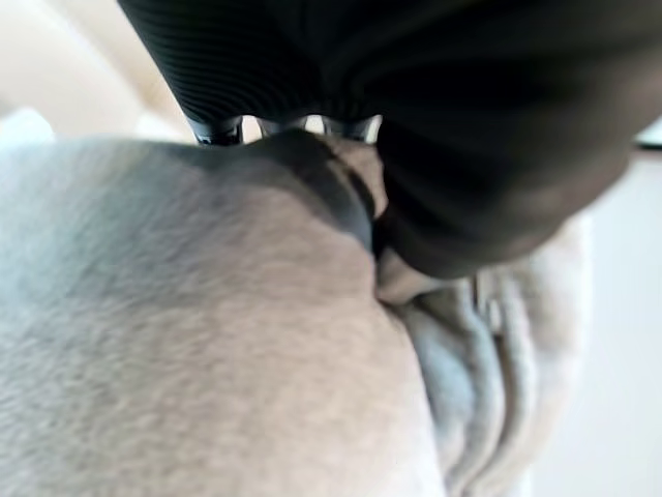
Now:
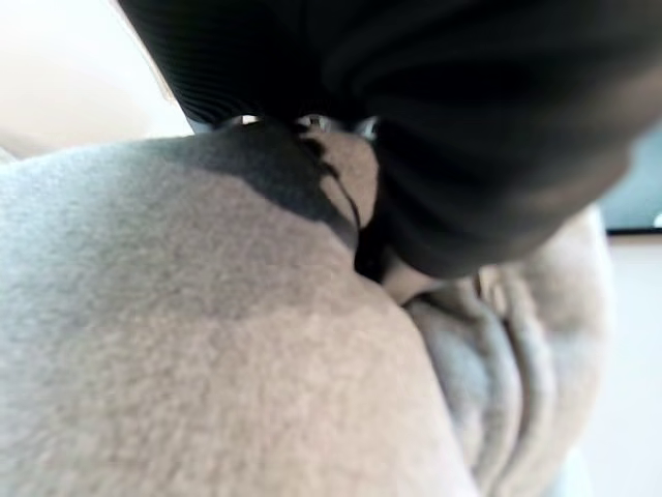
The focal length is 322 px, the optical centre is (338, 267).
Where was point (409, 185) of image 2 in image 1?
on the gripper
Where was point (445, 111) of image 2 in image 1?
on the gripper
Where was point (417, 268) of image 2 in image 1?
on the gripper
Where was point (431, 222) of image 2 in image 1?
on the gripper
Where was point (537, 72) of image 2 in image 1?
on the gripper
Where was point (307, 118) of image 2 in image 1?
on the gripper
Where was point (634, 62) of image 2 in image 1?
on the gripper
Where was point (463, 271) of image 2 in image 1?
on the gripper
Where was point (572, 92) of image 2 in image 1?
on the gripper
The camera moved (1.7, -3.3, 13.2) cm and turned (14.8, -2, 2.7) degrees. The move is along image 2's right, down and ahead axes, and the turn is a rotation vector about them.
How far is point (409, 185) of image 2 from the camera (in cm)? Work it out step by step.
Match in image 1: it moves with the camera, so can't triangulate
Estimated depth: about 6.5 cm
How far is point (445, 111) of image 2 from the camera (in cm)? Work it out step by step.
Match in image 1: it moves with the camera, so can't triangulate
Estimated depth: about 4.8 cm
